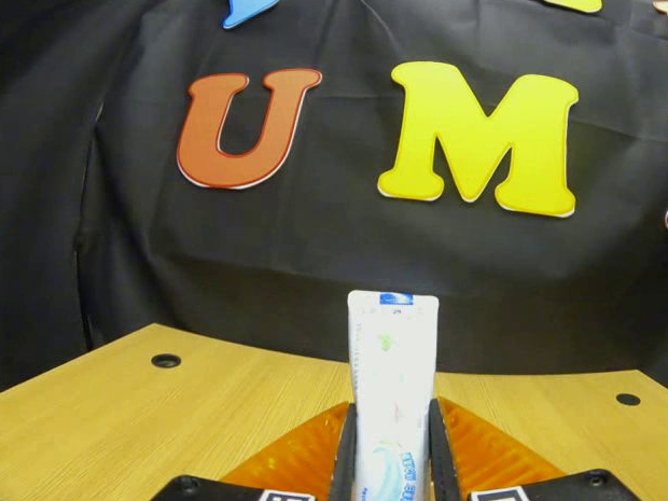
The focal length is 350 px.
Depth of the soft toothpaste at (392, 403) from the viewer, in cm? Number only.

11.8

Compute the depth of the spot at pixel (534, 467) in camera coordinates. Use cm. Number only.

7.0

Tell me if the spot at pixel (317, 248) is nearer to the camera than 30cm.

Nope

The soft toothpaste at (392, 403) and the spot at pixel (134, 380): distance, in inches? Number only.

16.8

